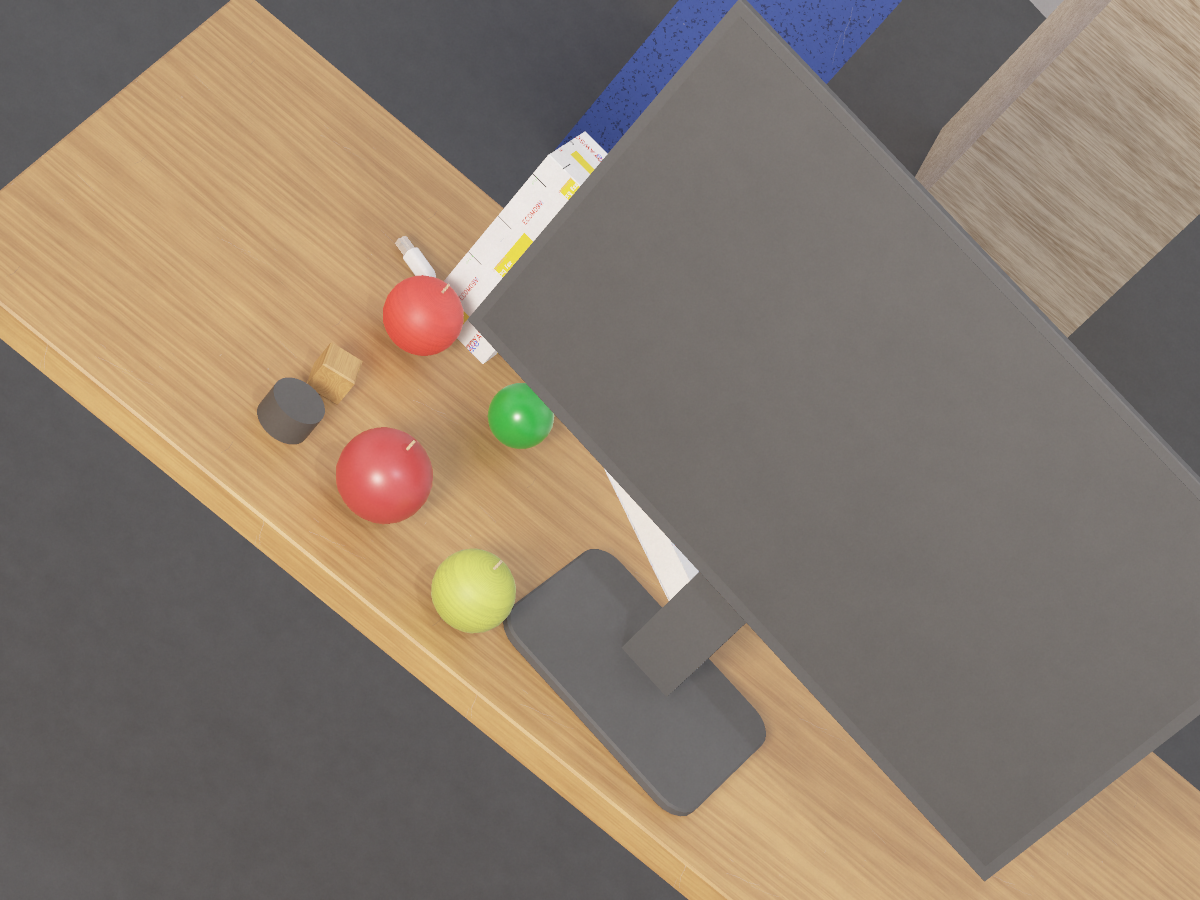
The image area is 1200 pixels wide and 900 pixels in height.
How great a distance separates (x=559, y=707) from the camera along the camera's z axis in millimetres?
2130

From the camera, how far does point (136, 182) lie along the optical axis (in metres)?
2.227

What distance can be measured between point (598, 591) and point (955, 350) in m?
0.431

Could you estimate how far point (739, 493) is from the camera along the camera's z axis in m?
2.080

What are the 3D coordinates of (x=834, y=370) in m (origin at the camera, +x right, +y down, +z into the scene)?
(0.175, -0.059, 2.000)

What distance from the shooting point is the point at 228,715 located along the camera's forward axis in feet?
9.402

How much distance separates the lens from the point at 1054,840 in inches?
94.46

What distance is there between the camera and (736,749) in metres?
2.207

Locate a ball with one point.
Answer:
(519, 417)

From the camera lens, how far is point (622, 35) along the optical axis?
4221 mm

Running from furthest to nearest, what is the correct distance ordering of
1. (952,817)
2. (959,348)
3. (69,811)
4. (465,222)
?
(69,811), (465,222), (952,817), (959,348)

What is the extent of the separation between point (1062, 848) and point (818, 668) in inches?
16.84

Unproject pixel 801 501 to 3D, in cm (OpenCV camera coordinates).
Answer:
(15.5, 4.0, 205.5)

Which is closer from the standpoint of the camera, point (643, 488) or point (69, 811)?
point (643, 488)

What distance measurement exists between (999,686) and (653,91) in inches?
75.35

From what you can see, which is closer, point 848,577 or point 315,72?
point 848,577

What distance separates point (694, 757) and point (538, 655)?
156mm

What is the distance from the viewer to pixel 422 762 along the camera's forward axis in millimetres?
2989

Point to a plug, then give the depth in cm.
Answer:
(414, 258), 236.2 cm
